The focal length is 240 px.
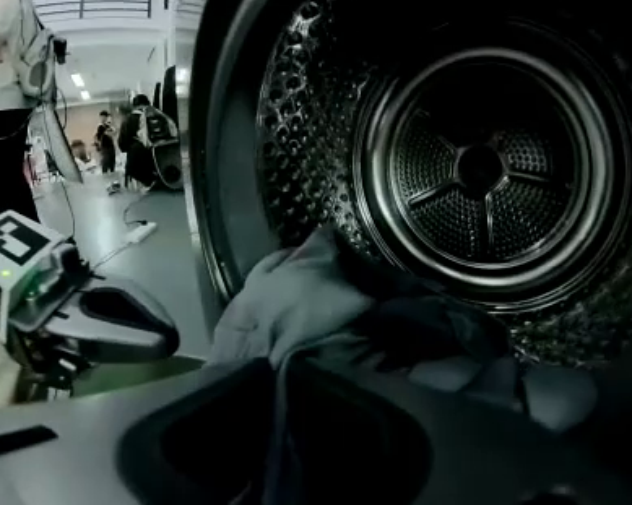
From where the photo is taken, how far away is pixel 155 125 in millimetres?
1762

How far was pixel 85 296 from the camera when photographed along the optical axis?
0.496ft

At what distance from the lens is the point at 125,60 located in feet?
9.310

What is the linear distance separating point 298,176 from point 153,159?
6.878 ft

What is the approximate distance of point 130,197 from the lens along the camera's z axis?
189.6cm

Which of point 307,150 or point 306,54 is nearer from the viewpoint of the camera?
point 306,54

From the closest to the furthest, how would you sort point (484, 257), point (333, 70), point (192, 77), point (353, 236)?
point (192, 77)
point (333, 70)
point (484, 257)
point (353, 236)

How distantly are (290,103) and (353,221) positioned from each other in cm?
32.5

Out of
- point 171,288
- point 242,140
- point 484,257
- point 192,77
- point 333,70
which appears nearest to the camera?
point 192,77

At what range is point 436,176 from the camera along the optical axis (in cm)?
52.9

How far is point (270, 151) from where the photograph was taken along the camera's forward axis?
0.427 meters

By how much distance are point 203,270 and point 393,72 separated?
1.842 ft

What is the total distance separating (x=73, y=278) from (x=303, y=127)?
45.6 centimetres

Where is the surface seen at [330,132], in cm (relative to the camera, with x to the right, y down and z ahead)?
(3.9, -27.4, 52.7)

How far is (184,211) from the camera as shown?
5.165 feet

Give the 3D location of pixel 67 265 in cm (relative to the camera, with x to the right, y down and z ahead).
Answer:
(-20.5, 1.5, 14.3)

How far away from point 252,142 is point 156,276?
0.829 metres

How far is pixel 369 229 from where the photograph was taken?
63.4 centimetres

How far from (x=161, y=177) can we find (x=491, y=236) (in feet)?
7.880

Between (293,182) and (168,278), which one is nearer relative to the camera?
(293,182)

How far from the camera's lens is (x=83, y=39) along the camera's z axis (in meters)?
2.048

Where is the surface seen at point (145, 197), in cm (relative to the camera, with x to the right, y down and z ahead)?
(-156.5, -50.3, 189.6)

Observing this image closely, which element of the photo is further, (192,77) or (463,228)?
(463,228)
